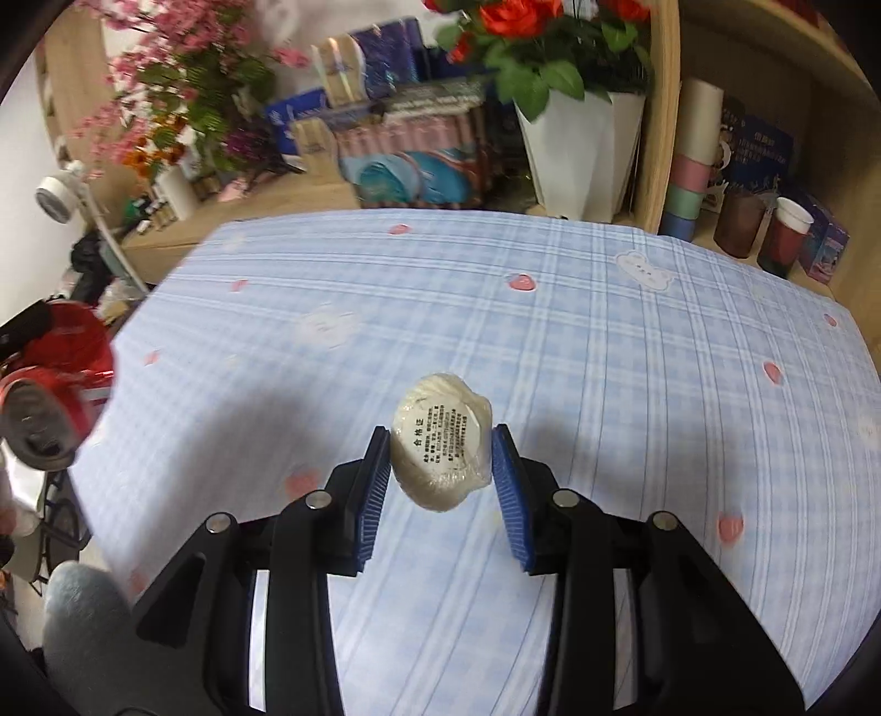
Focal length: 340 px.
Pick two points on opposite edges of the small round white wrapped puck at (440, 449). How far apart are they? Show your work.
Real size ≈ 5.3 cm
Endpoints: (439, 512), (442, 373)
Size in the image = sqrt((442 - 439)^2 + (512 - 373)^2) = 139 px
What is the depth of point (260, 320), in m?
0.332
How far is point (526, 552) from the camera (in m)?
0.067
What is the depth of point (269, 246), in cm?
44.6
